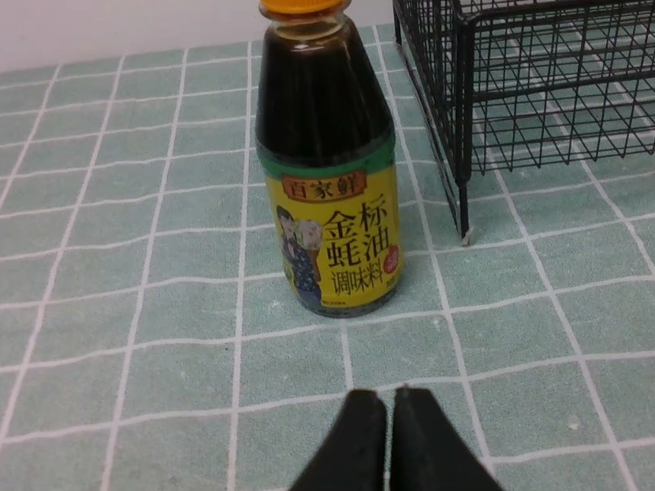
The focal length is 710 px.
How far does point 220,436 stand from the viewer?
0.931 feet

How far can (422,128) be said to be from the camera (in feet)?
1.451

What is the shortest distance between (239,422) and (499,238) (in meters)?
0.158

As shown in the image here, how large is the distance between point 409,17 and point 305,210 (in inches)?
8.48

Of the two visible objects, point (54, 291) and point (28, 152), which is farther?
point (28, 152)

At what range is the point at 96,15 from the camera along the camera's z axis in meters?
0.553

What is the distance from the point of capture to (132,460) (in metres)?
0.281

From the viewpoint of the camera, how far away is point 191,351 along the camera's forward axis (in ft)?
1.053

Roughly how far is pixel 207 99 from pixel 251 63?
0.186 ft

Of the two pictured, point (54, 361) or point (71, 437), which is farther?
point (54, 361)

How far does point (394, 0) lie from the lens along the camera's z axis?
1.713 ft

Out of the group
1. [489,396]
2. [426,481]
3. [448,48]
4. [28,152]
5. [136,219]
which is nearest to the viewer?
[426,481]

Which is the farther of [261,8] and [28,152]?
[28,152]

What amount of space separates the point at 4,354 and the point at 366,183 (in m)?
0.187

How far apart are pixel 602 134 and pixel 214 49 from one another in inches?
11.97

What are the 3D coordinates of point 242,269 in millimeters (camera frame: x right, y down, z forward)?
(-43, 12, 360)

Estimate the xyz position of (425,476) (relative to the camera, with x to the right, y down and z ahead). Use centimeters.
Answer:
(1.2, 2.8, 8.5)

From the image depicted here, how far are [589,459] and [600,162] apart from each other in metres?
0.196

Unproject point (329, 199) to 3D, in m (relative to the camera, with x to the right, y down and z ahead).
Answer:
(0.001, -0.018, 0.278)

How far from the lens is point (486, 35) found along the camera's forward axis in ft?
1.736

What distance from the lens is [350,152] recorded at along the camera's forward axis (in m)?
0.269

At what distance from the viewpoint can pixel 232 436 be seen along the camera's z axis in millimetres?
283

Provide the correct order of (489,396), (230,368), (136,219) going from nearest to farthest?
(489,396) < (230,368) < (136,219)
